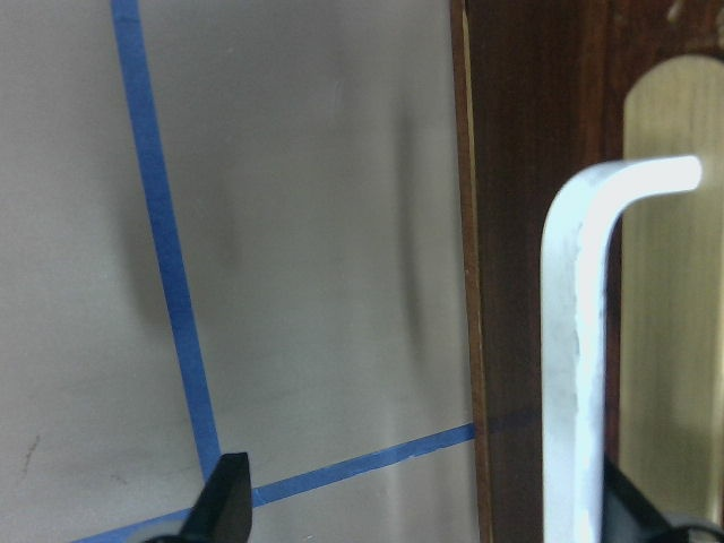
Pixel (x=149, y=508) or pixel (x=457, y=393), which one's closer?
a: pixel (x=457, y=393) b: pixel (x=149, y=508)
-> b: pixel (x=149, y=508)
Pixel (x=513, y=105) or pixel (x=333, y=351), which one's closer?
a: pixel (x=333, y=351) b: pixel (x=513, y=105)
-> b: pixel (x=513, y=105)
Pixel (x=670, y=277) or pixel (x=44, y=117), which one's closer?
a: pixel (x=670, y=277) b: pixel (x=44, y=117)
-> a: pixel (x=670, y=277)
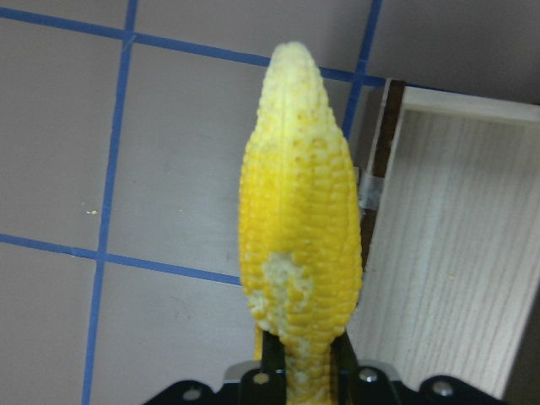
Pixel (x=132, y=364) or pixel (x=297, y=41), which one's closer?
a: pixel (x=297, y=41) b: pixel (x=132, y=364)
-> a: pixel (x=297, y=41)
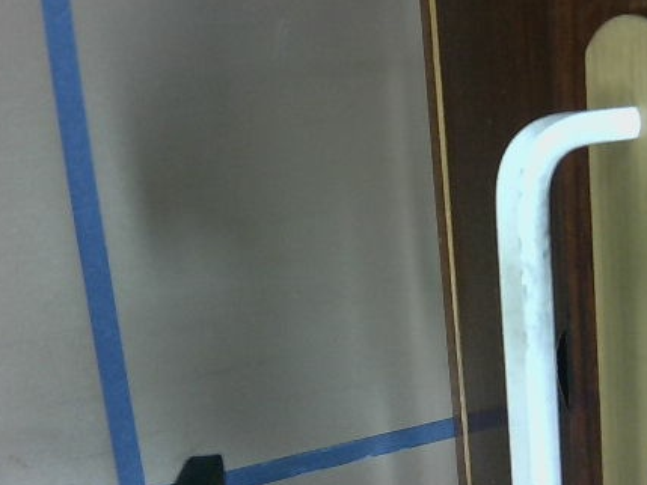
Pixel (x=50, y=362) or pixel (x=637, y=235), which one's closer?
a: pixel (x=50, y=362) b: pixel (x=637, y=235)
-> b: pixel (x=637, y=235)
